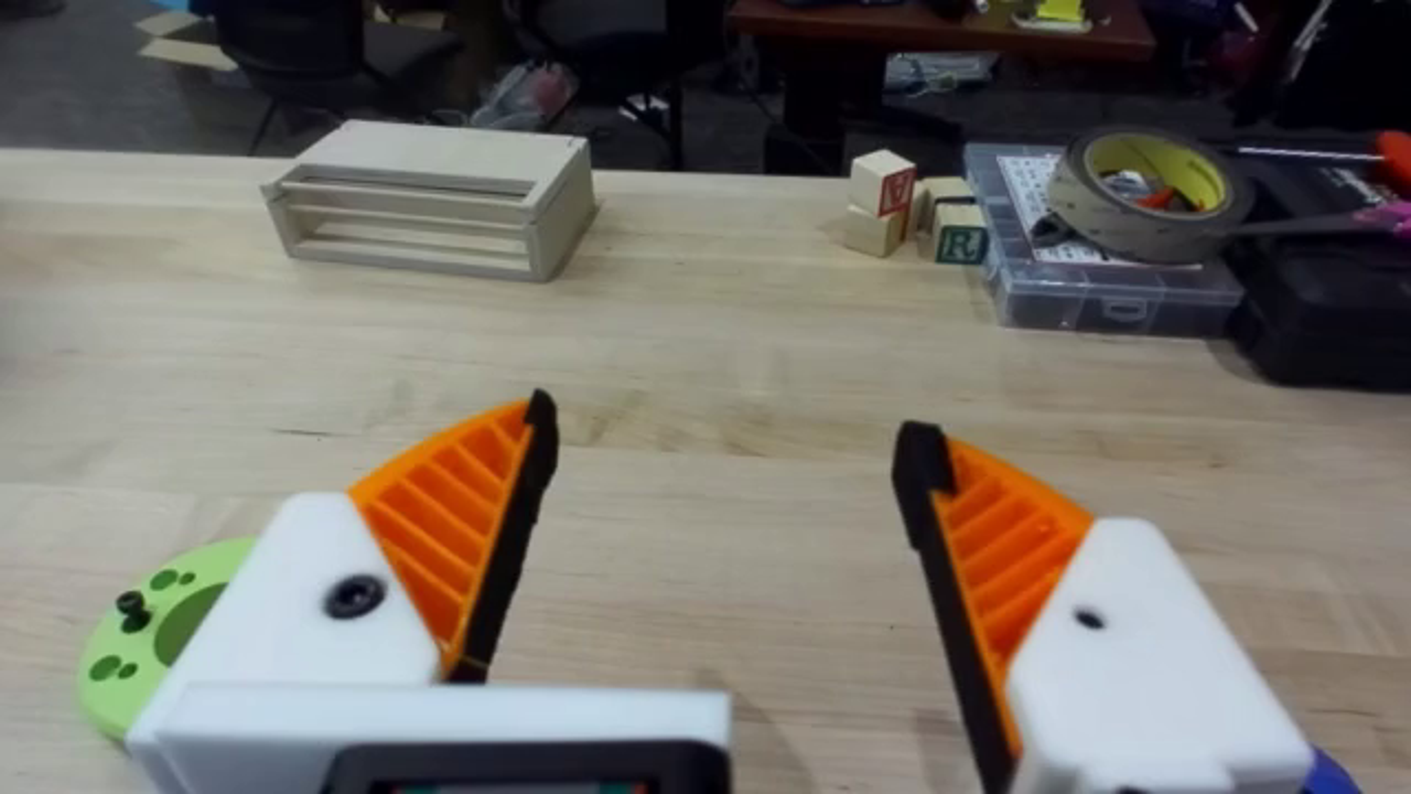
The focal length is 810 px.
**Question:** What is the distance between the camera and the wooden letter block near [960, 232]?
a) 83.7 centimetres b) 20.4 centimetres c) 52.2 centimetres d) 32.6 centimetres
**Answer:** c

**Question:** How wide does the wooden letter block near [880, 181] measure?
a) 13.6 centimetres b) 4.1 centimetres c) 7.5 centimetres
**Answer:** b

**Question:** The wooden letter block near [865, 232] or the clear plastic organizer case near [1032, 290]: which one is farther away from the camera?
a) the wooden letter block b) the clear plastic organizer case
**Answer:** a

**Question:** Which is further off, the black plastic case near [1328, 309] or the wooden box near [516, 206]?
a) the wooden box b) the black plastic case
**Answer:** a

